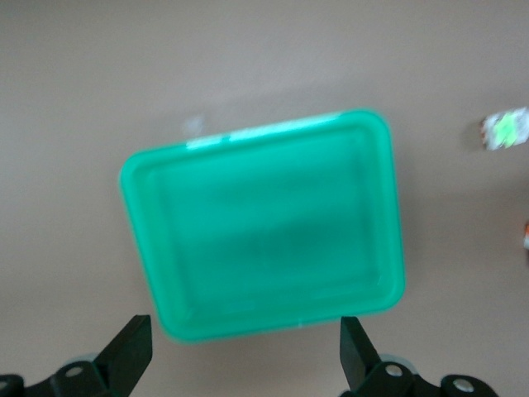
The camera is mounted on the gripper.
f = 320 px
> The green tray at pixel (141, 249): how wide?
About 13.0 inches.
